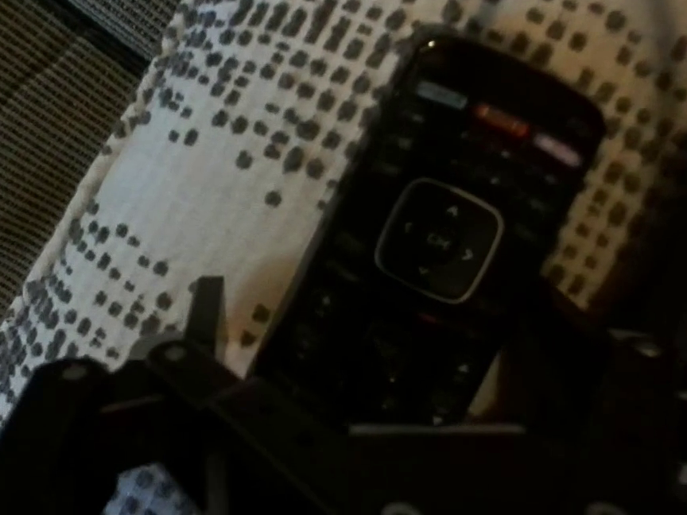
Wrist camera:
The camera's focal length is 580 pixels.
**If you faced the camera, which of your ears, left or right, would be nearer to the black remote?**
left

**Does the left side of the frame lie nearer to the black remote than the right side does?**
no

